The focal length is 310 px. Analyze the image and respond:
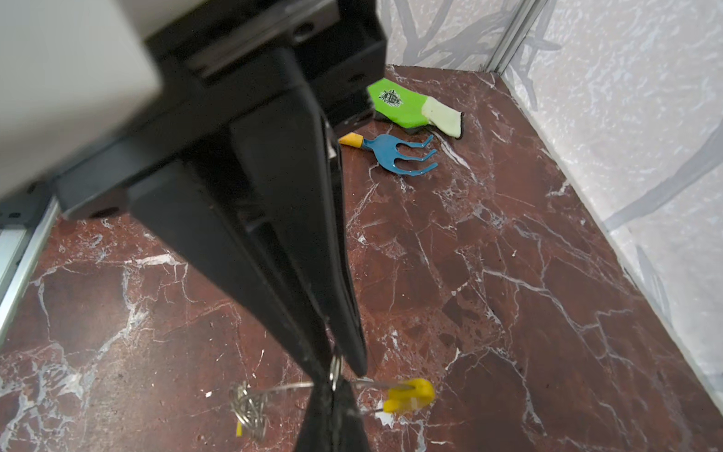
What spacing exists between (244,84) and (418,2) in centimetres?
65.8

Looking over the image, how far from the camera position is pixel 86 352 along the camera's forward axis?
0.26 metres

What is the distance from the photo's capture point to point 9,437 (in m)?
0.21

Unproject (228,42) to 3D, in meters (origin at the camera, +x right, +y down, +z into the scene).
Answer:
(-0.033, -0.043, 0.072)

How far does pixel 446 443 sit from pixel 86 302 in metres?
0.36

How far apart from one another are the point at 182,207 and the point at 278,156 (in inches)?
1.06

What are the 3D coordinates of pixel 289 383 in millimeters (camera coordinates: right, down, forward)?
(-68, 136, 286)

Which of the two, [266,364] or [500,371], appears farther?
[500,371]

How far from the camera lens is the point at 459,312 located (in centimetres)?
36.7

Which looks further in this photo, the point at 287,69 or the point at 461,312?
the point at 461,312

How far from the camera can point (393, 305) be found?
35.2cm

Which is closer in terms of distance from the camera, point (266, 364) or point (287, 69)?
point (287, 69)

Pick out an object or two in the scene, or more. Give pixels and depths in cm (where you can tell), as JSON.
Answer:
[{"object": "yellow segment", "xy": [408, 396]}, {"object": "blue hand rake", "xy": [385, 150], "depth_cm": 46.8}]

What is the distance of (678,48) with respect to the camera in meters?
0.44

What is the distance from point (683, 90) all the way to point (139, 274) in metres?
0.68

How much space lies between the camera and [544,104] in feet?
2.05

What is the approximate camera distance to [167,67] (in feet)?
0.22

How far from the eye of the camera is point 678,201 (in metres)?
0.45
